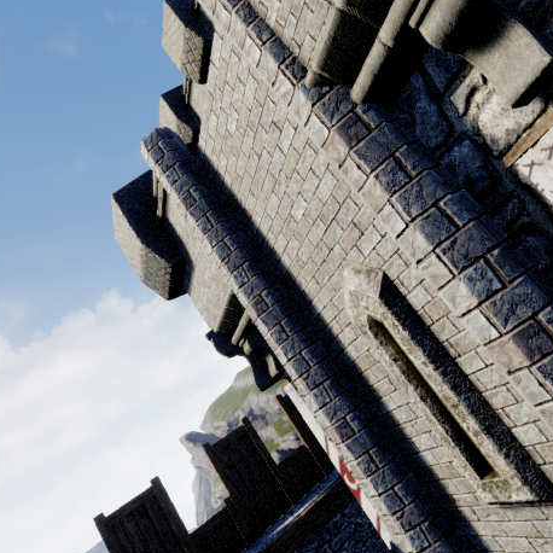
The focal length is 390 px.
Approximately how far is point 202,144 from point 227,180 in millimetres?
729

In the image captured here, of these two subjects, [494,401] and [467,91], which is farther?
[494,401]

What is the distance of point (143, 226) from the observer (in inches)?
283

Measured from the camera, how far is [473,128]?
105 inches

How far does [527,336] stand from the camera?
2332 mm

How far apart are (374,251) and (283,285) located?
197cm

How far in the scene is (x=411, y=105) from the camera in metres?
3.01

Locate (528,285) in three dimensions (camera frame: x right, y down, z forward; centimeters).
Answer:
(164, 6, 236)

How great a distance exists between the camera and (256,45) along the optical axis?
11.0 feet

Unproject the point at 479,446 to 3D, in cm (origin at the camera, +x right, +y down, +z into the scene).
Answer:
(192, 160, 342)

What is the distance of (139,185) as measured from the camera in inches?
301

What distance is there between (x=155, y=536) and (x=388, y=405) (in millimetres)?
5319

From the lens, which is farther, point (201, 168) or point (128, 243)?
point (128, 243)

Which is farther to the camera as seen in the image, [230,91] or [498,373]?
[230,91]

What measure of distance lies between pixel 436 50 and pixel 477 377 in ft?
8.88

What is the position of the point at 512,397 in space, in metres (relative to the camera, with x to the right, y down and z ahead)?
(2.04, 1.05, 3.12)

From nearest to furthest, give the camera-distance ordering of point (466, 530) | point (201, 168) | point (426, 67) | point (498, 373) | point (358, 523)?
1. point (426, 67)
2. point (498, 373)
3. point (466, 530)
4. point (201, 168)
5. point (358, 523)

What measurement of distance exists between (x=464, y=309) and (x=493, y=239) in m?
0.52

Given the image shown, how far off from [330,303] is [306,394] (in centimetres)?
127

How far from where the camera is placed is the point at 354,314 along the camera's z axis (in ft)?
13.9

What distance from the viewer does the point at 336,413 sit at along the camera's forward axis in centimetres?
477

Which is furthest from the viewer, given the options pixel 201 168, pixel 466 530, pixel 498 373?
pixel 201 168

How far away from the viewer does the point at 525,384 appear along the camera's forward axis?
2.39 meters
